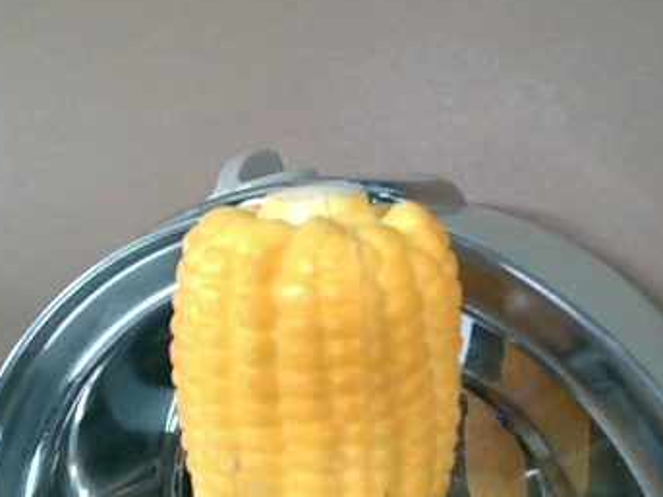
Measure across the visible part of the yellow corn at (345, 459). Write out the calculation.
Real size ~ 4.5 cm
Endpoints: (186, 459), (455, 459)
Apparent size = 455 - 186 = 269 px
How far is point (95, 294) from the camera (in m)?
0.215
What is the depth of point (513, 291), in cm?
17.5
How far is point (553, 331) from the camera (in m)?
0.173
